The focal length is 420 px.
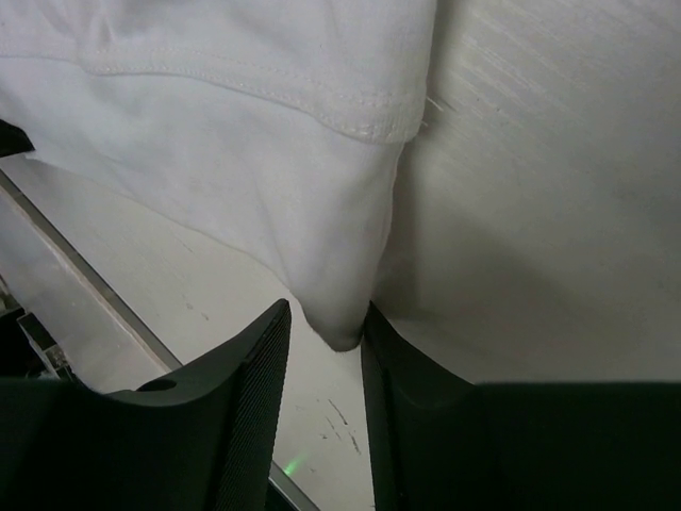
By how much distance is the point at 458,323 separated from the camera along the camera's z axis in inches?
4.93

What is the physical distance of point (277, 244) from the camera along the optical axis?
5.70 inches

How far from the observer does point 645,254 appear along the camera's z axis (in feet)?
0.27

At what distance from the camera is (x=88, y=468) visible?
0.04m

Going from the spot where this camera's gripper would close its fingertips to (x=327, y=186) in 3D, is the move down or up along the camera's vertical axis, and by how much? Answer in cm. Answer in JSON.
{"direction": "up", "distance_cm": 3.7}

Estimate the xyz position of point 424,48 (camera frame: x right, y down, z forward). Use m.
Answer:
(0.017, -0.044, 0.085)

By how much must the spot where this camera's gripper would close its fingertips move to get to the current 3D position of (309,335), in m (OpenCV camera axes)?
(-0.008, 0.017, 0.037)

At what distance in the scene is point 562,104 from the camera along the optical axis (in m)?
0.08

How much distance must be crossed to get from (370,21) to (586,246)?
66 mm

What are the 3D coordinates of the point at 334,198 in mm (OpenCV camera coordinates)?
(-2, -17, 113)

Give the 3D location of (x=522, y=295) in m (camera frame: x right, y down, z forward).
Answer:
(0.047, 0.009, 0.106)

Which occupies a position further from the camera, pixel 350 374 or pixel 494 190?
pixel 350 374

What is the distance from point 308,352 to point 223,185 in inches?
3.39

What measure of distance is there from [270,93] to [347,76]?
29 mm

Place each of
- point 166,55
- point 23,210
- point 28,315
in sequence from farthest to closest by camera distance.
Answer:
1. point 28,315
2. point 23,210
3. point 166,55

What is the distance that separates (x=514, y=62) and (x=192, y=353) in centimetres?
29.2

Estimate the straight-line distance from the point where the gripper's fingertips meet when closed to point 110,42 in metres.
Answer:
0.13

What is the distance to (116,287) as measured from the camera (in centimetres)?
34.8

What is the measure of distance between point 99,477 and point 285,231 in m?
0.10

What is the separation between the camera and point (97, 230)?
0.30m

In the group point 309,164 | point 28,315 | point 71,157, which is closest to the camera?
point 309,164

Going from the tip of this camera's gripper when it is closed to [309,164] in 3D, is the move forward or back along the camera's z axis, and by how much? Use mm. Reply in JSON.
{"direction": "back", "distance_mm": 34}

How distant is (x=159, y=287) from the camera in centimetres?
28.1

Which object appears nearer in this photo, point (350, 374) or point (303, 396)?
point (350, 374)

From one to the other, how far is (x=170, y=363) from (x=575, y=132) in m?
0.36

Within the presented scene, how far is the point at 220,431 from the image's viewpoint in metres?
0.07
